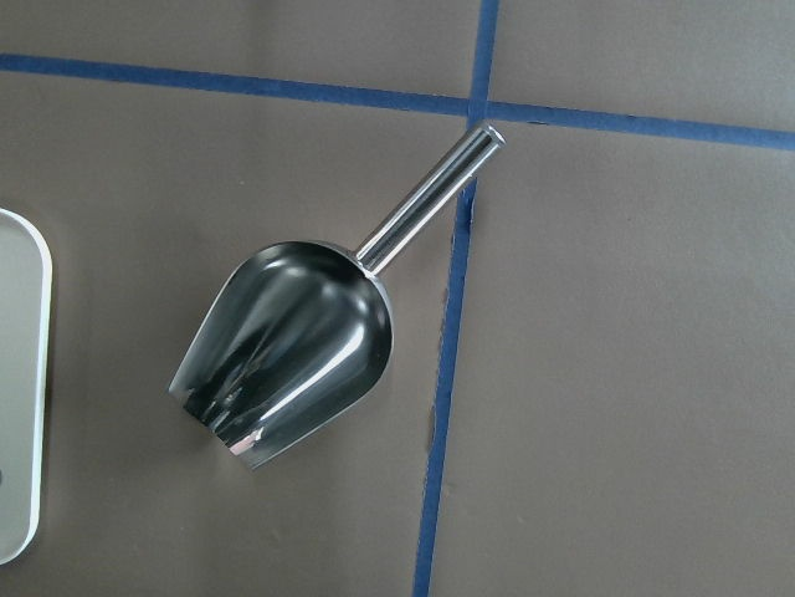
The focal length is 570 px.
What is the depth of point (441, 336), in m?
0.343
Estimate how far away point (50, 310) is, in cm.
34.9
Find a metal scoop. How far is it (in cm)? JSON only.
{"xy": [291, 345], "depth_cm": 31.5}
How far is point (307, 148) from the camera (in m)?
0.335
